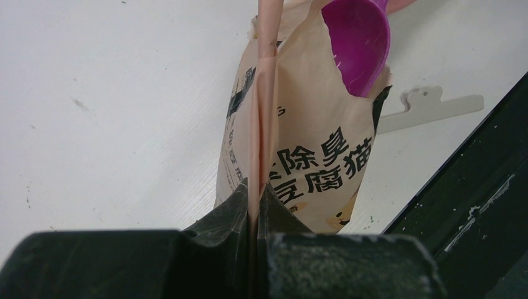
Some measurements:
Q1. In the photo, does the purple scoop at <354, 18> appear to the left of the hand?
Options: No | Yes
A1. No

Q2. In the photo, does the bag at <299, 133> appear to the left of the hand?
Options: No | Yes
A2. No

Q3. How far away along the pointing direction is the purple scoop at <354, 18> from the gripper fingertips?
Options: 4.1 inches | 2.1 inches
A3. 4.1 inches

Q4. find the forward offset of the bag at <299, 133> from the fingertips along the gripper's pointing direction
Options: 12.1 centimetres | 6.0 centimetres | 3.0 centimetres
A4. 3.0 centimetres

